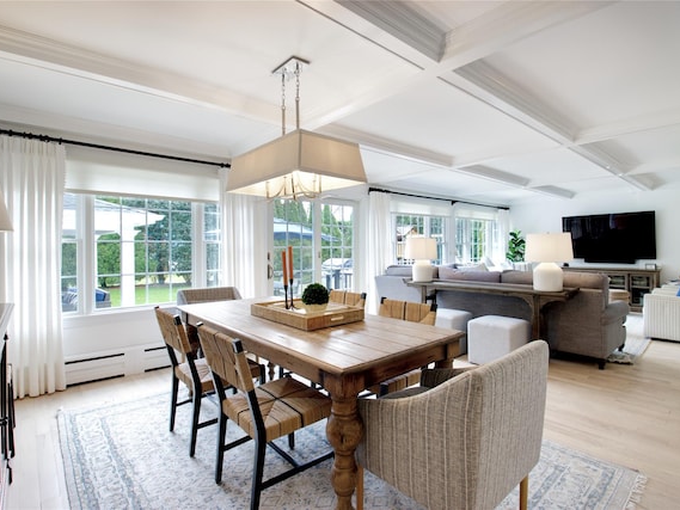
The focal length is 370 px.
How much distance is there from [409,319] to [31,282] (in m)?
3.06

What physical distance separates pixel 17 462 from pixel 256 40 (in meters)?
2.76

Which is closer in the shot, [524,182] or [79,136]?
[79,136]

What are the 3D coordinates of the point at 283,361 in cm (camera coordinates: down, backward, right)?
(49, -171, -26)

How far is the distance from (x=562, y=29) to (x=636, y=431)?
2.51 meters

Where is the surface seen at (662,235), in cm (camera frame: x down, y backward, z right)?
(-36, -682, 612)

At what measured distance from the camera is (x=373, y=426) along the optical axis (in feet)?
4.82

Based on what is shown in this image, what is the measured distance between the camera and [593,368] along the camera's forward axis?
3.52 m

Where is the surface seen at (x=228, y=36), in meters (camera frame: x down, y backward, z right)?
(-1.20, -2.04, -0.61)

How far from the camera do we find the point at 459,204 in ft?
25.2

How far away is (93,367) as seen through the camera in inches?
136

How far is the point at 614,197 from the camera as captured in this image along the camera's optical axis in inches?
294

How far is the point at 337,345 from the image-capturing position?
1709 mm

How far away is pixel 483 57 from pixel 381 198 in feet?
12.3

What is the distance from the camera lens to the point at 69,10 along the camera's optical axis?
1.85 meters

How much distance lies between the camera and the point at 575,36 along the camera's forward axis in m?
2.04

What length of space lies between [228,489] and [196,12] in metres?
2.40

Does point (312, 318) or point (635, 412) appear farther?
point (635, 412)

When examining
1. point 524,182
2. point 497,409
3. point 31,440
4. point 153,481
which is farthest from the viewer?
point 524,182

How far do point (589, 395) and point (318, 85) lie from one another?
3184mm

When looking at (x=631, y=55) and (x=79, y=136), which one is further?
(x=79, y=136)

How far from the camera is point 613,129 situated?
136 inches

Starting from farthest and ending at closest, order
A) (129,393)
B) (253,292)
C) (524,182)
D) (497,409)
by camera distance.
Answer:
(524,182), (253,292), (129,393), (497,409)
